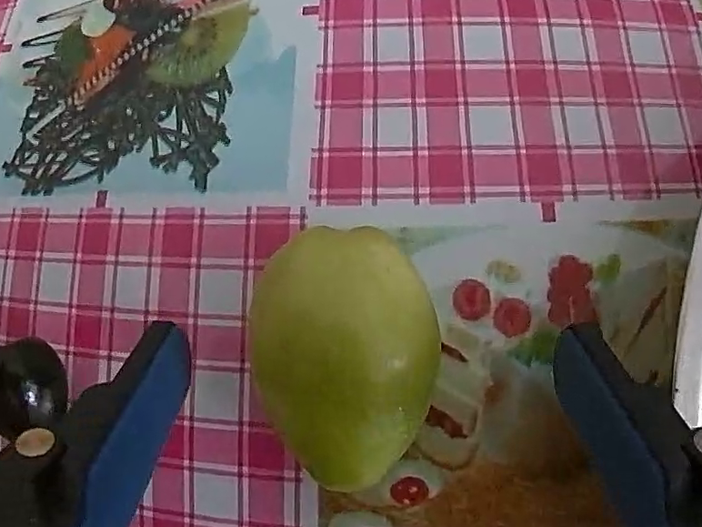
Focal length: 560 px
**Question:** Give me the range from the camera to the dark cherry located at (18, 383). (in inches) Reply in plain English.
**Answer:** The dark cherry located at (18, 383) sits 4.4 inches from the camera.

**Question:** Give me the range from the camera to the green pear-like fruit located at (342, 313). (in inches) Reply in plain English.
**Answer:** The green pear-like fruit located at (342, 313) sits 3.9 inches from the camera.

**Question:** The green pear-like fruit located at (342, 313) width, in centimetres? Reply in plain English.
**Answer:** The width of the green pear-like fruit located at (342, 313) is 3.7 centimetres.

